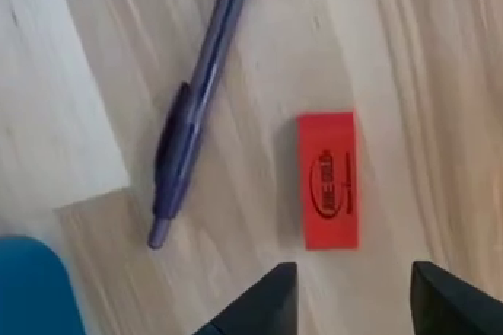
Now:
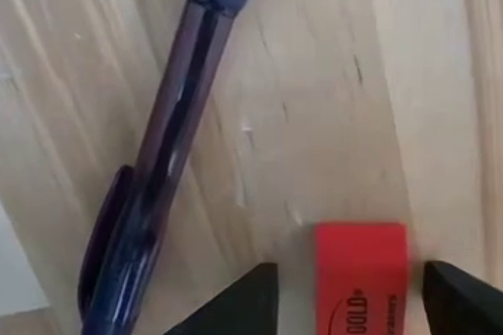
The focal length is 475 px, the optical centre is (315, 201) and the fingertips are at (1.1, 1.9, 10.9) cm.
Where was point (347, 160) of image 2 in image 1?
[314, 76]
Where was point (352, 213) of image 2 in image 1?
[319, 108]
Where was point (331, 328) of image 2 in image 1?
[311, 179]
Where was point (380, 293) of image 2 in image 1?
[340, 151]
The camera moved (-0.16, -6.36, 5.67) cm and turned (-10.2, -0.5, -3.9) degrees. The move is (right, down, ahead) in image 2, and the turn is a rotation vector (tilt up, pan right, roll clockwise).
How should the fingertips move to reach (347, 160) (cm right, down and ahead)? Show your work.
Match in image 1: (314, 76)
Lens distortion: small
With the camera's turn undone = (314, 76) rotated by (10.2, 0.5, 3.9) degrees = (330, -19)
Disparity in y = -19 - 160 = -179 px
Pixels from centre = -19 - 201 = -220 px
Depth = (focal length * move down - pixels from centre * move ahead) / disparity = (475 * (-6.36) - (-220) * 5.67) / (-179) = (-3021 - (-1247.4)) / (-179) = -1773.6 / (-179) = 9.9 cm
Right of the camera = (x - centre x) * depth / focal length = (347 - 315) * 9.9 / 475 = 0.7 cm
Down from the camera = (y - centre y) * depth / focal length = (160 - 201) * 9.9 / 475 = -0.9 cm
From the fingertips = (right, down, depth) - fingertips = (0.7, -0.9, 9.9) - (1.1, 1.9, 10.9) = (-0.4, -2.8, -1.0) cm
Between the fingers? no
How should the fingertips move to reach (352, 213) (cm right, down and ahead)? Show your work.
Match in image 1: (319, 108)
Lens distortion: small
With the camera's turn undone = (319, 108) rotated by (10.2, 0.5, 3.9) degrees = (333, 17)
Disparity in y = 17 - 213 = -196 px
Pixels from centre = 17 - 201 = -184 px
Depth = (focal length * move down - pixels from centre * move ahead) / disparity = (475 * (-6.36) - (-184) * 5.67) / (-196) = (-3021 - (-1043.28)) / (-196) = -1977.72 / (-196) = 10.1 cm
Right of the camera = (x - centre x) * depth / focal length = (352 - 315) * 10.1 / 475 = 0.8 cm
Down from the camera = (y - centre y) * depth / focal length = (213 - 201) * 10.1 / 475 = 0.3 cm
From the fingertips = (right, down, depth) - fingertips = (0.8, 0.3, 10.1) - (1.1, 1.9, 10.9) = (-0.3, -1.6, -0.8) cm
Between the fingers? maybe
